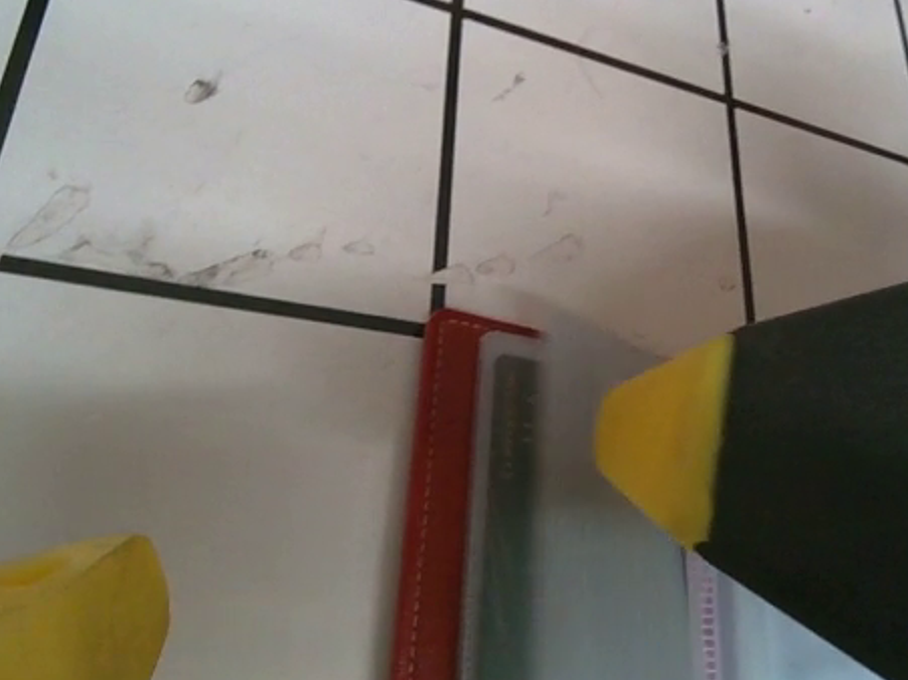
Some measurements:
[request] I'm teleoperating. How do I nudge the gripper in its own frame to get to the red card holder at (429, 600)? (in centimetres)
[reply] The TCP reaches the red card holder at (429, 600) after a tool-frame translation of 2.7 cm to the left, 6.6 cm down and 5.6 cm forward.
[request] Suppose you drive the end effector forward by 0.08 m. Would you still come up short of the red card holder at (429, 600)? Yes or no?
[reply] No.
